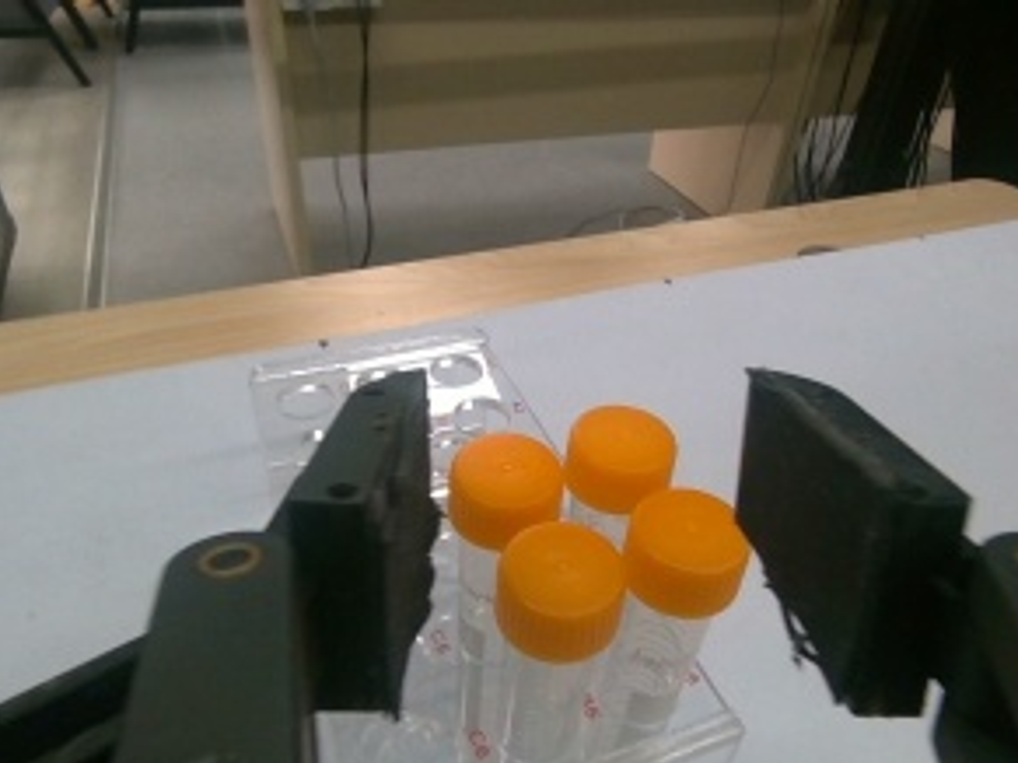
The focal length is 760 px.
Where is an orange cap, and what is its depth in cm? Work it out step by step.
Pixel: (557, 579)
Endpoints: (561, 523), (561, 659)
Apparent span = 659 - 523 = 136 px
Real span: about 2.2 cm
Depth = focal length * real span / apparent span = 760 * 2.2 / 136 = 12.3 cm
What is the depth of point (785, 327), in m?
0.411
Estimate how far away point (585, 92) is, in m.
1.551
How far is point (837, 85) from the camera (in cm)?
170.1
